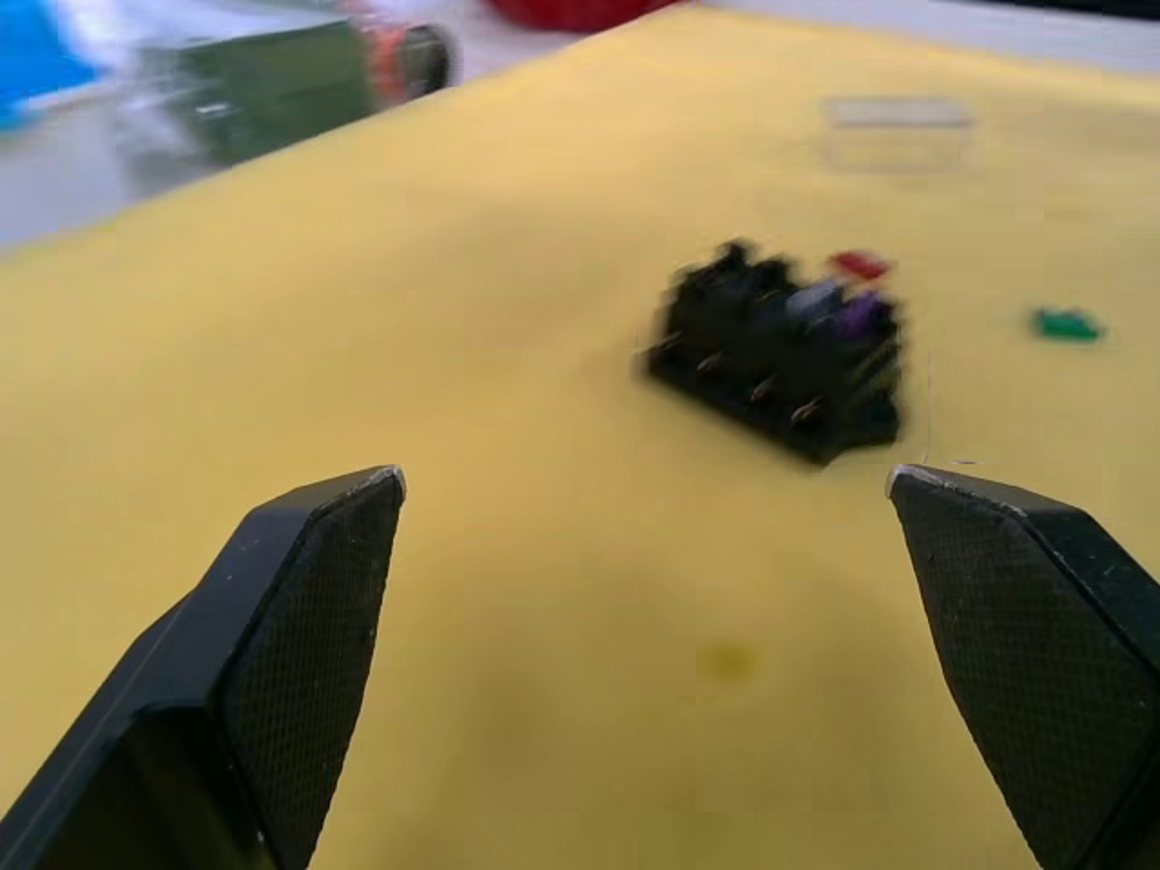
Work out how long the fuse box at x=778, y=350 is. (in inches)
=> Estimated 2.7in.
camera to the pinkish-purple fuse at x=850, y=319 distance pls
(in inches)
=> Maybe 7.3in.
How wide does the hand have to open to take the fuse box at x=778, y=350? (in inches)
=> 1.7in wide.
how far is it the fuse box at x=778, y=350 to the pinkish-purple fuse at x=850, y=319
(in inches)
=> Close to 0.8in.
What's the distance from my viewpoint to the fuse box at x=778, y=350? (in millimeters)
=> Depth: 188mm.
